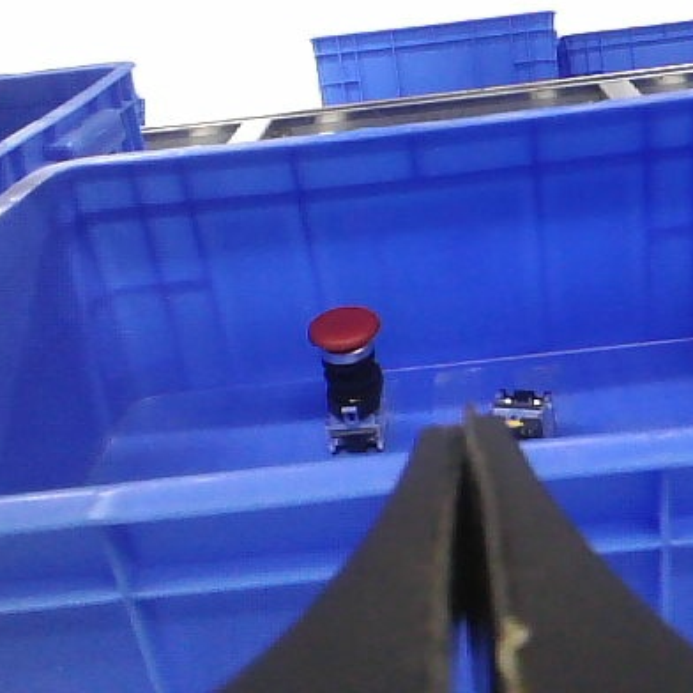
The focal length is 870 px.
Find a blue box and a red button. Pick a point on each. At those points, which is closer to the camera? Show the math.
Blue box: pixel (154, 497), depth ≈ 21.6 cm
Red button: pixel (345, 331), depth ≈ 46.2 cm
Depths: 21.6 < 46.2
Answer: blue box
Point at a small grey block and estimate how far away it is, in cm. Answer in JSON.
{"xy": [520, 411], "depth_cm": 45.0}
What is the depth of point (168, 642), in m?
0.234
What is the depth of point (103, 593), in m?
0.222
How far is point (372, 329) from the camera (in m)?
0.462
